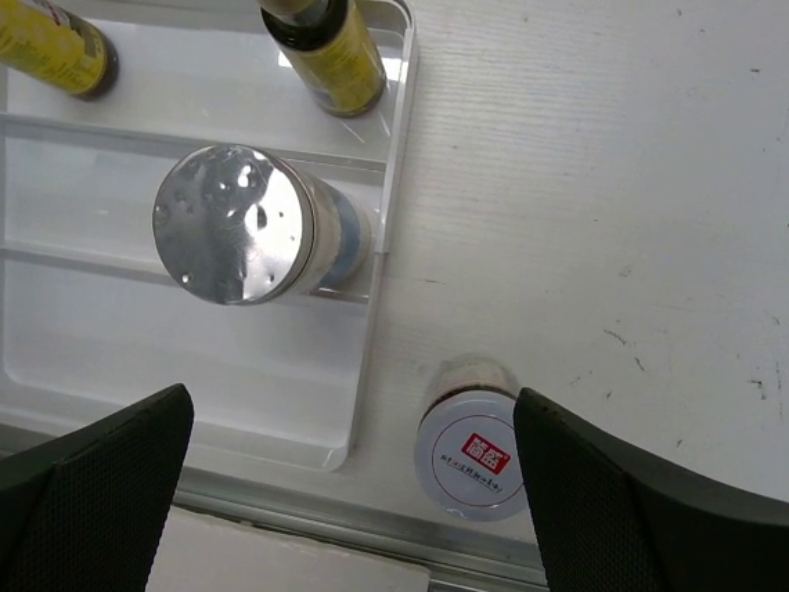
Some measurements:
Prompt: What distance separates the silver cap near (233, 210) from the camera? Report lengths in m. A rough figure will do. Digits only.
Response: 0.19

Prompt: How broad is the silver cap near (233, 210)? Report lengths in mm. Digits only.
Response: 57

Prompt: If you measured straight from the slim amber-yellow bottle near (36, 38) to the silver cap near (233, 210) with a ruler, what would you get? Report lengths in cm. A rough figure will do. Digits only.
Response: 19

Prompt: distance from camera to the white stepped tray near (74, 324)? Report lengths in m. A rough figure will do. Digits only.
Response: 0.37

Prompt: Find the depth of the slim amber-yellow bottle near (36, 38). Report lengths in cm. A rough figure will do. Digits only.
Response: 28

